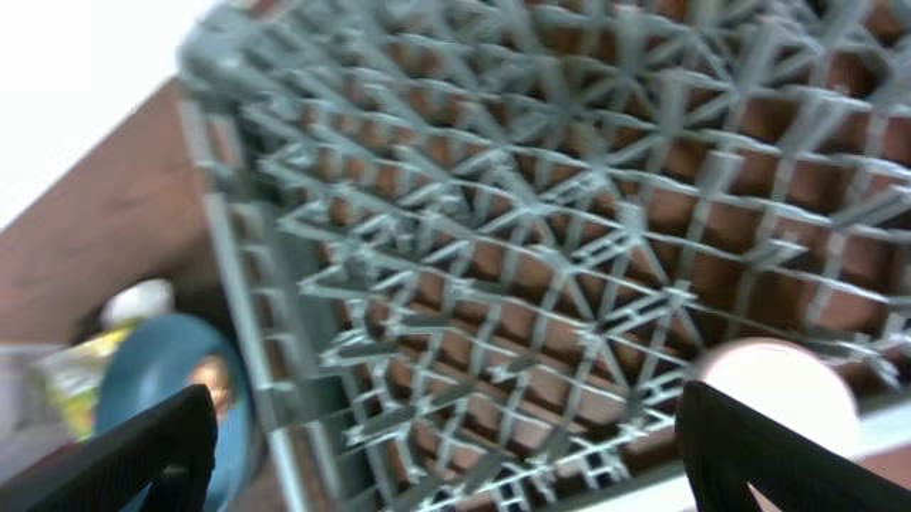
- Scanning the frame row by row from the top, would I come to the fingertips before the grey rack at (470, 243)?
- No.
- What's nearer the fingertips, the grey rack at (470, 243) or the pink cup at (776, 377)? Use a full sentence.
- Out of the grey rack at (470, 243) and the pink cup at (776, 377), the TCP is closer to the pink cup.
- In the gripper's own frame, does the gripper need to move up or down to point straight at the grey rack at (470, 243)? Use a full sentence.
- In gripper coordinates, the vertical direction toward the grey rack at (470, 243) is down.
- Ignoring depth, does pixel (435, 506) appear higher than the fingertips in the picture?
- No.
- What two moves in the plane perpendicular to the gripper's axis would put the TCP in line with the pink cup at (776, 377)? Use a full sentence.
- To line the gripper up with the pink cup at (776, 377) in its own frame, it should move 14.2 cm to the right and 6.1 cm down.
